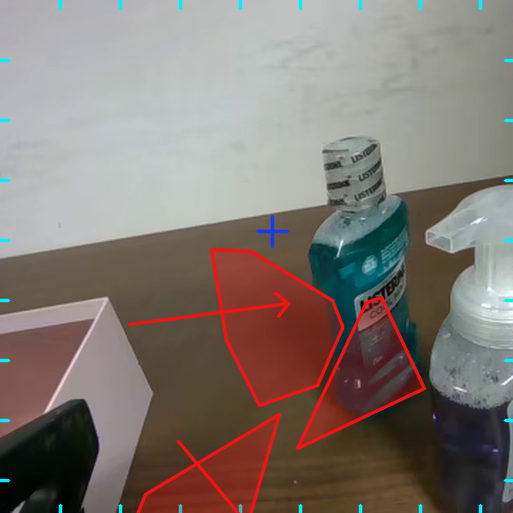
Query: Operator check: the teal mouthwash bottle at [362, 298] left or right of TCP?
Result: right
